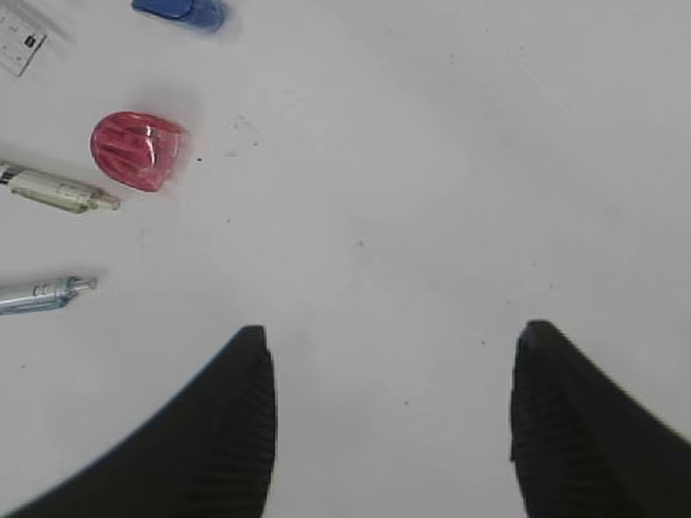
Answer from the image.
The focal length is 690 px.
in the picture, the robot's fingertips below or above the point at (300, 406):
Above
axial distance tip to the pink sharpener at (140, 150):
9.2in
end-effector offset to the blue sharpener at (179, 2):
Left by 3.7in, up by 0.9in, forward by 9.2in
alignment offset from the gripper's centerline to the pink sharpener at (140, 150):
Left by 4.8in, down by 2.0in
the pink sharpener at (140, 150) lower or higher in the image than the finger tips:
Higher
